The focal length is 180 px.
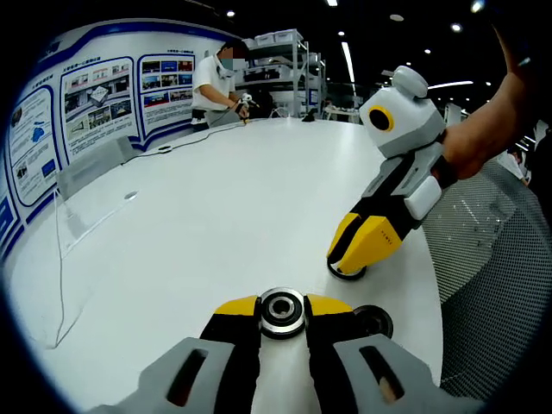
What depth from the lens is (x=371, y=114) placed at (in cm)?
13.8

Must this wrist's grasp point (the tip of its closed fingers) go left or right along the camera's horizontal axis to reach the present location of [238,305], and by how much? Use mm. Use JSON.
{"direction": "left", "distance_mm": 26}

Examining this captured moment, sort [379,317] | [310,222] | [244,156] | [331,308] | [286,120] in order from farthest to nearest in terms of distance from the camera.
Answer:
[286,120] > [244,156] > [310,222] > [379,317] > [331,308]

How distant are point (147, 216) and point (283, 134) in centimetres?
68.0

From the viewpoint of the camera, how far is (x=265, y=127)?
102.0cm

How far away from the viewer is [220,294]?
0.513 ft

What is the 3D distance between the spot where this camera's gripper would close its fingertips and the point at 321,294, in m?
0.056

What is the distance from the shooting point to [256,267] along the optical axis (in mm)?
185

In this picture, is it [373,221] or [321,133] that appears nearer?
[373,221]

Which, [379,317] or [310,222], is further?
[310,222]

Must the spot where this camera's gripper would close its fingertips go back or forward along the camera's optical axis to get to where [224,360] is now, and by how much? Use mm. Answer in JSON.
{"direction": "back", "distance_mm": 70}

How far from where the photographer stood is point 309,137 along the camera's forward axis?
2.410 ft

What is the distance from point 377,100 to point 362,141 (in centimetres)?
69.3

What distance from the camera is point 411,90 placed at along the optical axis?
0.347ft

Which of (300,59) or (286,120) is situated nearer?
(286,120)

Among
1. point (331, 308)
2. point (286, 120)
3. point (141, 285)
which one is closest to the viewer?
point (331, 308)

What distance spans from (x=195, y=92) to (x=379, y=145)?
1.408 meters

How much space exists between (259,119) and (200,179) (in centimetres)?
131.3

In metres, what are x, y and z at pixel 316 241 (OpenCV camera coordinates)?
(0.043, 0.035, 0.217)

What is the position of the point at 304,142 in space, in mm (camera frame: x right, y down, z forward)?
(87, -256, 640)

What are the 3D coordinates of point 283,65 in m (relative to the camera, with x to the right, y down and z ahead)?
(0.036, -1.938, 1.845)

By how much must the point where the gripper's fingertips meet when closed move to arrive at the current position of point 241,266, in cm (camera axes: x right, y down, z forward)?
(-4.6, 0.0, 7.0)

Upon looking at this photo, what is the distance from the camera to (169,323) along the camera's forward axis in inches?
4.86

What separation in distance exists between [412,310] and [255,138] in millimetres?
773

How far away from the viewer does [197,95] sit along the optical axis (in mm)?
1122

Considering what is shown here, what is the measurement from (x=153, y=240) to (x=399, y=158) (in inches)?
12.83

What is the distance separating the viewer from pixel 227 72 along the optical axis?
3.492 ft
